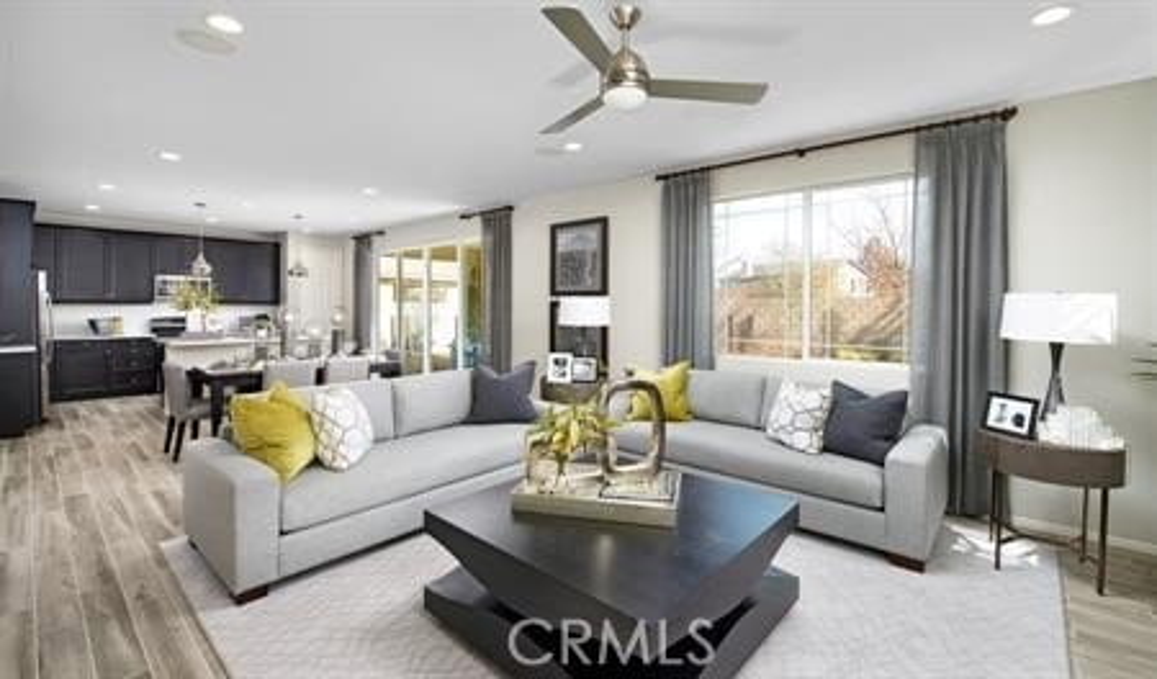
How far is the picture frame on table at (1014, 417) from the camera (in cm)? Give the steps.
Edges: (984, 409), (1037, 420)
True span ≈ 29.1 cm
Span in the image = √((1037 − 984)² + (420 − 409)²) = 54 px
Focal length ≈ 560 px
Distance = focal length × true span ÷ span in the image = 560 × 29.1 ÷ 54 = 301.8 cm
